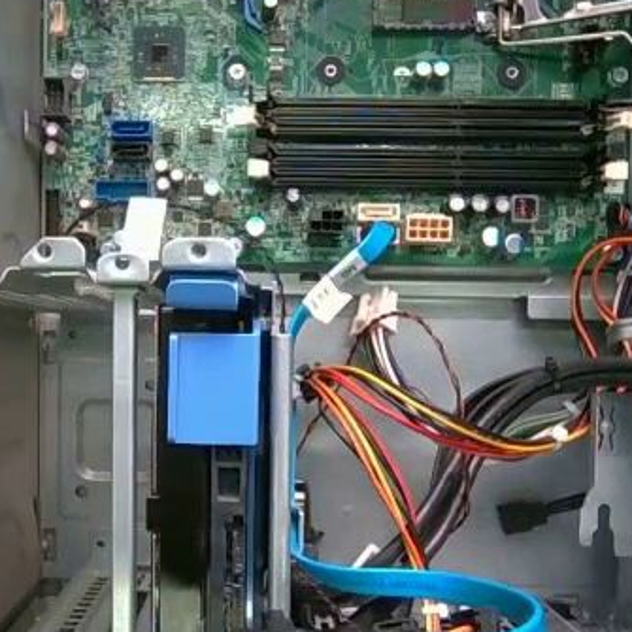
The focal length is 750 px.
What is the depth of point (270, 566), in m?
0.187
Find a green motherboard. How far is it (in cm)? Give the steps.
Pixel: (276, 112)
Opposite edges: (46, 91), (631, 91)
Apparent size = 631 - 46 = 585 px
Actual size ~ 24.2 cm
Depth = focal length * actual size / apparent size = 750 * 24.2 / 585 = 31.0 cm
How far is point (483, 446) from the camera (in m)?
0.257
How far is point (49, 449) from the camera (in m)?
0.333
